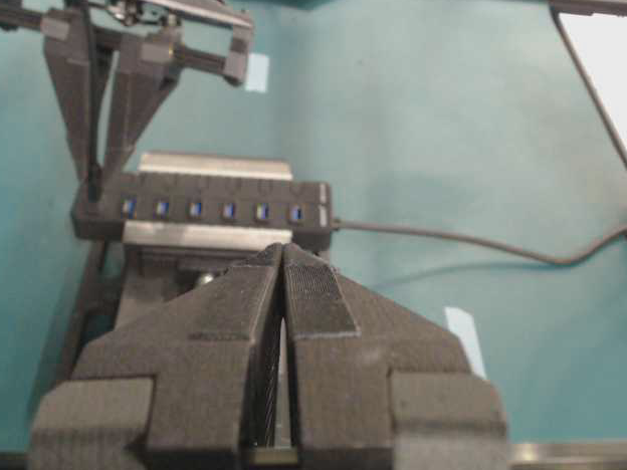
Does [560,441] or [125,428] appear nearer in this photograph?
[125,428]

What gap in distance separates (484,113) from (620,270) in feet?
0.616

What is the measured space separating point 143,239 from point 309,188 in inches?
4.46

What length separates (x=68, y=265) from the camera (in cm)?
42.3

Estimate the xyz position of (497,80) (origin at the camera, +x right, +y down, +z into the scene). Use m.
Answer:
(0.178, -0.149, 0.619)

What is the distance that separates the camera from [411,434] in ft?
0.226

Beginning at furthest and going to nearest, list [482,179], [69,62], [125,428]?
[482,179] > [69,62] > [125,428]

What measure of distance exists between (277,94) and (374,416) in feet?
1.702

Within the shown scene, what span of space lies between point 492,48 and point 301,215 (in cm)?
36.2

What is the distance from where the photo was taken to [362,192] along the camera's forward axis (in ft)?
1.637

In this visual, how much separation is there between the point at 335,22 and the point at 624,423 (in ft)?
1.498

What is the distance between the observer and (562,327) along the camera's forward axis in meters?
0.435

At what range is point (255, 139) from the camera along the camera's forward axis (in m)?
0.526

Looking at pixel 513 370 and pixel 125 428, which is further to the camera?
pixel 513 370

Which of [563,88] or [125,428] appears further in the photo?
[563,88]

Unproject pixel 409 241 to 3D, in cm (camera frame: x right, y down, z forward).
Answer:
(7.0, 0.5, 47.0)

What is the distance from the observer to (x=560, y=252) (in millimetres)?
480

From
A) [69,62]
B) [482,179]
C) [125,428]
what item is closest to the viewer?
[125,428]

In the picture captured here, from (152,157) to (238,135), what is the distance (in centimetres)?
11.3

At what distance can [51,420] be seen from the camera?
0.232 ft

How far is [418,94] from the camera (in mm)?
590

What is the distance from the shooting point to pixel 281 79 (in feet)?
1.910

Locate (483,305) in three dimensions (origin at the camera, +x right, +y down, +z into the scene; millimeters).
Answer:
(116, 48, 439)
